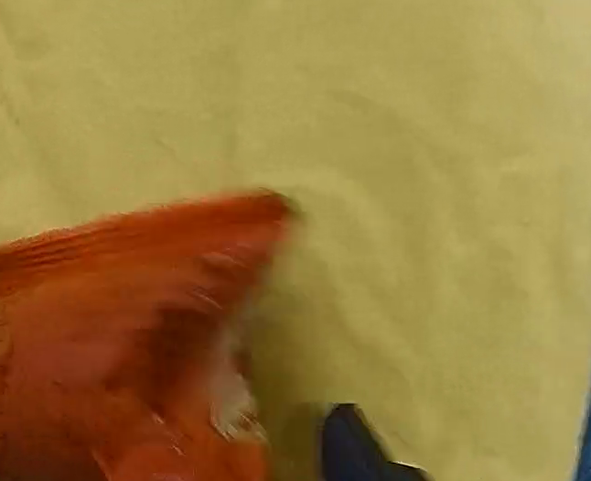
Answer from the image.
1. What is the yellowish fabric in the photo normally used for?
Such fabric is normally used to cover a surface, such as a table.
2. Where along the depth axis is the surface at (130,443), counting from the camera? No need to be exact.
0.10 metres
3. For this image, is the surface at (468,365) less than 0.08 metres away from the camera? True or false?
false
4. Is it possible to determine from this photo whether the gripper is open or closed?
No, it is unclear.
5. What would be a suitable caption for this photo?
Blurred orange item above yellowish cloth
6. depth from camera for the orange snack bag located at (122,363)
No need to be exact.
0.10 metres
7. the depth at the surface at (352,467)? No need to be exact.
0.10 metres
